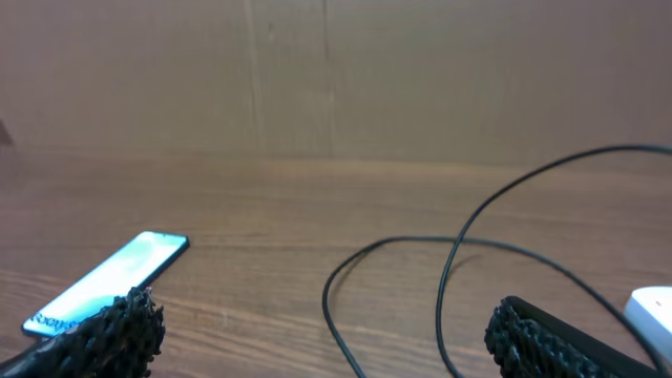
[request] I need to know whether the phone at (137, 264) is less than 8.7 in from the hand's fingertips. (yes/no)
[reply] No.
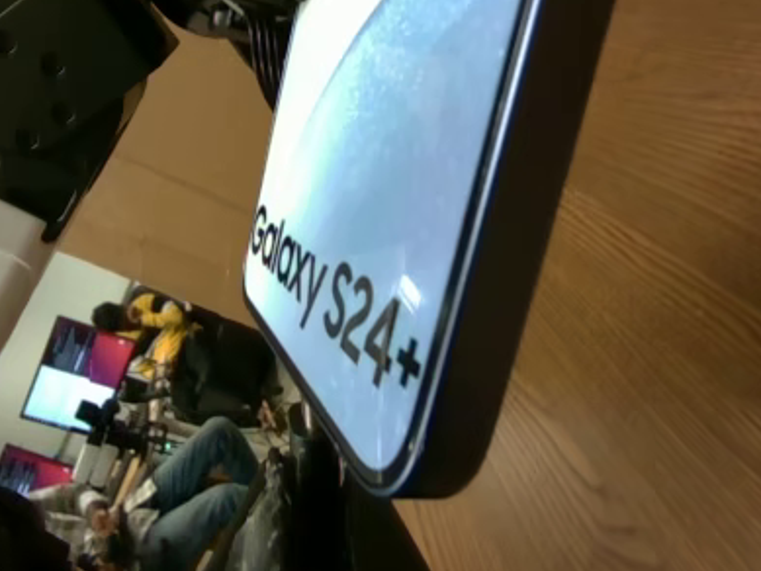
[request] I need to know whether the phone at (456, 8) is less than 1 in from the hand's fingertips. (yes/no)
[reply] No.
